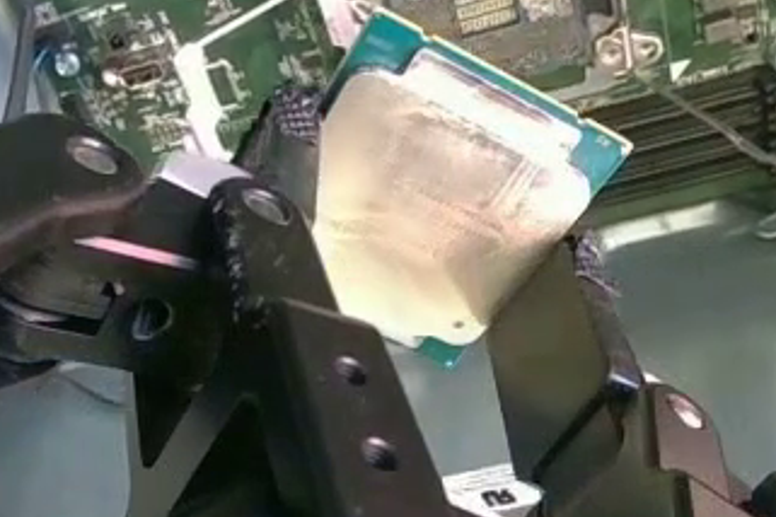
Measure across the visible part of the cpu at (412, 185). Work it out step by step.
Physical size ~ 4.0 cm
Edges: (319, 135), (542, 256)
Size in pixels = sqrt((542 - 319)**2 + (256 - 135)**2) = 254 px
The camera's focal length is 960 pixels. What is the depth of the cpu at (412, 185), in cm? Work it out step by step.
Distance = focal length * physical size / size in pixels = 960 * 4.0 / 254 = 15.1 cm
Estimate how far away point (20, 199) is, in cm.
9.1
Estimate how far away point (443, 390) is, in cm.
30.6
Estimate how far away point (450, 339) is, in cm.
16.3
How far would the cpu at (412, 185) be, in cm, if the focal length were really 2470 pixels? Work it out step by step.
Distance = focal length * physical size / size in pixels = 2470 * 4.0 / 254 = 38.9 cm
